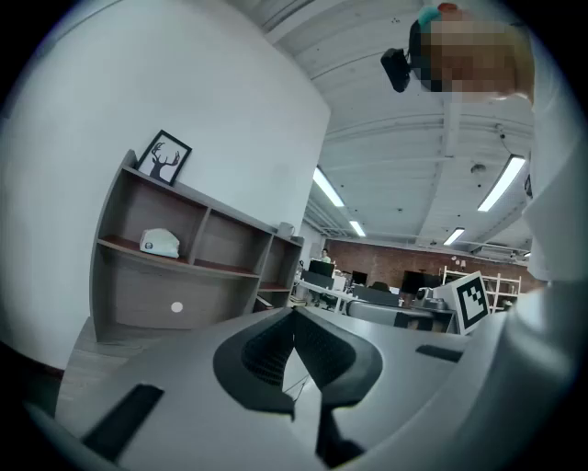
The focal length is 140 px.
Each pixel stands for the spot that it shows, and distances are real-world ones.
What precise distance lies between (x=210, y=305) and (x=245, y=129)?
921 millimetres

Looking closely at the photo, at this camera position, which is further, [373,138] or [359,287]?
[359,287]

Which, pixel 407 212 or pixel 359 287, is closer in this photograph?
pixel 359 287

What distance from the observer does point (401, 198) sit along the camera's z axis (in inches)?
95.46

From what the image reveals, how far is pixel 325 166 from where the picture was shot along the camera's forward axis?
2.34 m

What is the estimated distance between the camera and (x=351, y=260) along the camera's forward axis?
16.225 ft

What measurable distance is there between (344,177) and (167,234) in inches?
108.48

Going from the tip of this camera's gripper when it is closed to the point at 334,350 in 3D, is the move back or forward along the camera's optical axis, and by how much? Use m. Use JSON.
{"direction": "back", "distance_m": 0.051}

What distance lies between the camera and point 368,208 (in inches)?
127.21

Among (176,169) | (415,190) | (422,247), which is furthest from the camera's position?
(422,247)

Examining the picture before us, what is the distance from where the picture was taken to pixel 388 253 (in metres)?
4.42

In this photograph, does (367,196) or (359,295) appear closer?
(359,295)

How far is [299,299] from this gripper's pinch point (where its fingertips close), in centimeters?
352.5

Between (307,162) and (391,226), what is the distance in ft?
12.85

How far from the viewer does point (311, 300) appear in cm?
334.6

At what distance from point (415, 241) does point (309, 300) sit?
4117 mm

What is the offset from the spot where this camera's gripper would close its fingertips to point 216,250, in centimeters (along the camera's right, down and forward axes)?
(-36.5, 1.4, 47.7)

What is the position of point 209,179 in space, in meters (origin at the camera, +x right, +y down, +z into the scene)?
(-0.373, -0.247, 0.528)

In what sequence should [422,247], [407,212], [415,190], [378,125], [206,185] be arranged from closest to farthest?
[206,185] < [378,125] < [415,190] < [407,212] < [422,247]

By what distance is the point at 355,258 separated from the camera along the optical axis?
4.91m

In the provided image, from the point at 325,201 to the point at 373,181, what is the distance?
4.457ft

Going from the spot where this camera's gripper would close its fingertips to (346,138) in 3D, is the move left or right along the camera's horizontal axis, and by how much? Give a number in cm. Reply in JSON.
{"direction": "right", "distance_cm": 73.1}

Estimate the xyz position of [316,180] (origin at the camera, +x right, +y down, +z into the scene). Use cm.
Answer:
(35.8, -88.7, 211.7)

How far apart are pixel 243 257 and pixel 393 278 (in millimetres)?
5198

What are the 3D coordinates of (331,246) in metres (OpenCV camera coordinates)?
(1.398, 0.378, 5.118)

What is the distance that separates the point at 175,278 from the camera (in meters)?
0.45

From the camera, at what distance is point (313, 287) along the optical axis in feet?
9.21
